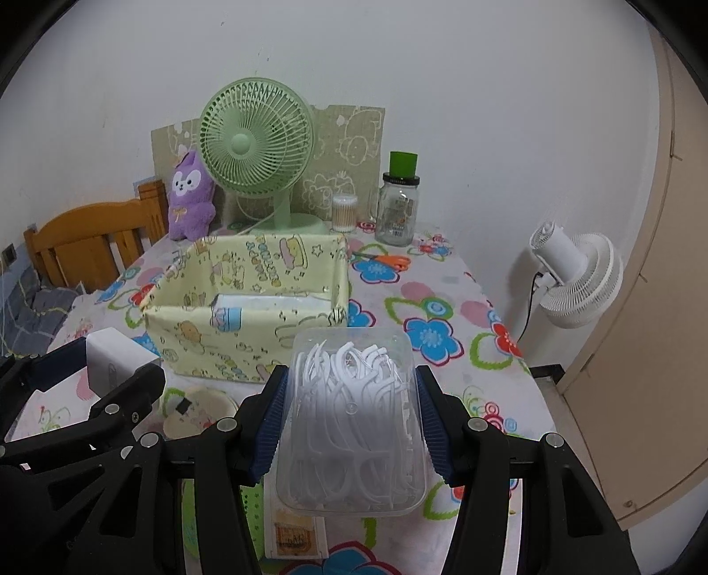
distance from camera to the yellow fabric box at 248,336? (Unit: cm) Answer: about 21.2 centimetres
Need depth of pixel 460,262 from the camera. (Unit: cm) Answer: about 50.0 centimetres
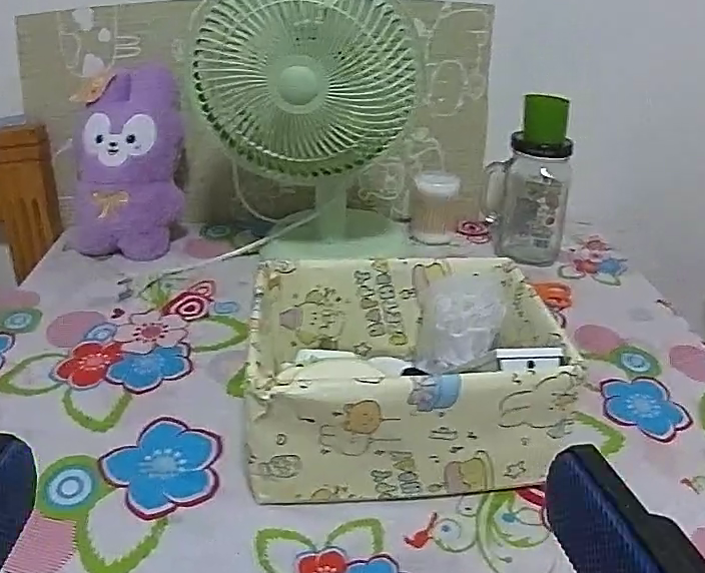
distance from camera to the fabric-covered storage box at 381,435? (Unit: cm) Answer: about 33.8 centimetres
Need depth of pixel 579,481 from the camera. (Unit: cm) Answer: about 10.3 centimetres
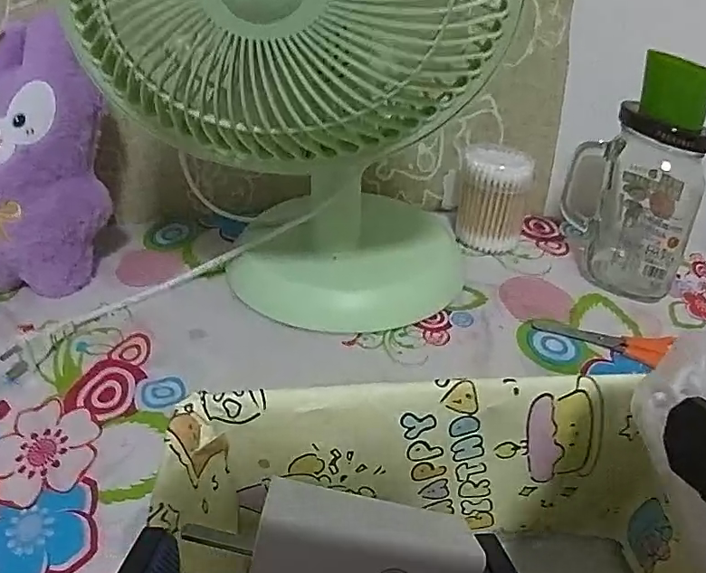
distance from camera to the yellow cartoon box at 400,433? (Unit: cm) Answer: about 17.2 centimetres
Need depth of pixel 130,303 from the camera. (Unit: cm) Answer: about 37.3 centimetres
